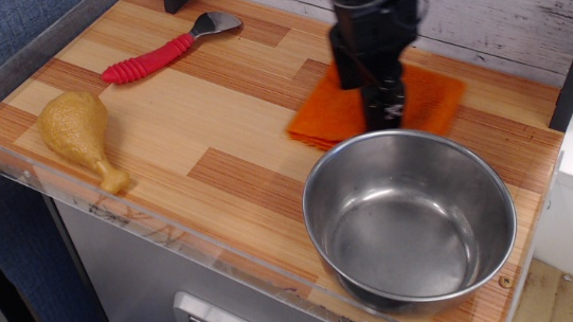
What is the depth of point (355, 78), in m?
0.512
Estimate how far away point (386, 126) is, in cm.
47.1
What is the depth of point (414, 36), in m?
0.445
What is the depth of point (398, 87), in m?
0.436
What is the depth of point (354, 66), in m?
0.502
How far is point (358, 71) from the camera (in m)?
0.507
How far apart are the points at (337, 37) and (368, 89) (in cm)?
6.6
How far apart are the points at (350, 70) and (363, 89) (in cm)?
6.8
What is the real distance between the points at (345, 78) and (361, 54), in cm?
7.1
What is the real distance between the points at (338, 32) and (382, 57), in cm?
6.2
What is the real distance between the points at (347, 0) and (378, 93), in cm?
6.7
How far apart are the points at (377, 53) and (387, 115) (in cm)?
5.1
